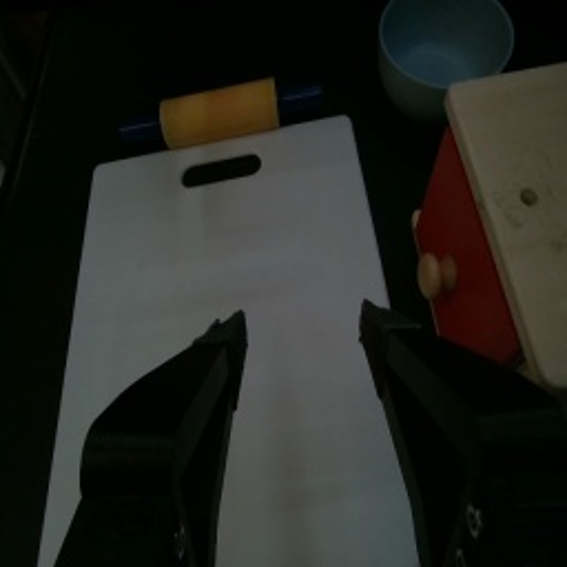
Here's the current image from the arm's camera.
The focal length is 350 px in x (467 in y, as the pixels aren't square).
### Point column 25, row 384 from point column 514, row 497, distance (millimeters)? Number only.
335

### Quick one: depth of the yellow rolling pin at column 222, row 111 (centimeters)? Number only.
32.3

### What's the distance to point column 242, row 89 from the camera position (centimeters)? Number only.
32.3

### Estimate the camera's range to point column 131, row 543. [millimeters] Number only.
65

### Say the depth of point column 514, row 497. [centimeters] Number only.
6.8

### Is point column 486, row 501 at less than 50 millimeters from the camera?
nope

